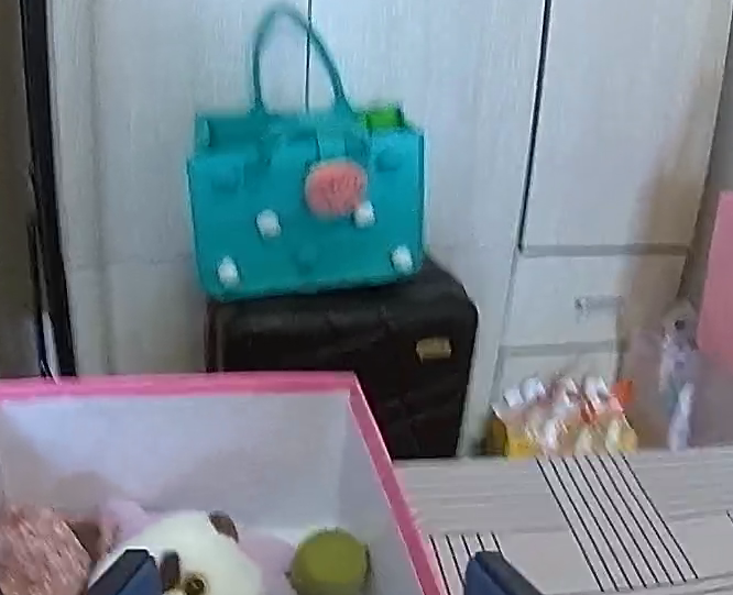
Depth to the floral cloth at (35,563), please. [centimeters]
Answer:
35.2 cm
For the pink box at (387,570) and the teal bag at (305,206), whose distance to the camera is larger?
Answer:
The teal bag
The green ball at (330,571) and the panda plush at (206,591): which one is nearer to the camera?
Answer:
The panda plush
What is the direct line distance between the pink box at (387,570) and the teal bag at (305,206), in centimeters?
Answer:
68.4 cm
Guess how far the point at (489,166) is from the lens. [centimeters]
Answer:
124.9 cm
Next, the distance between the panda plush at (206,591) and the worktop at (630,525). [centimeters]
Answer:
32.1 cm
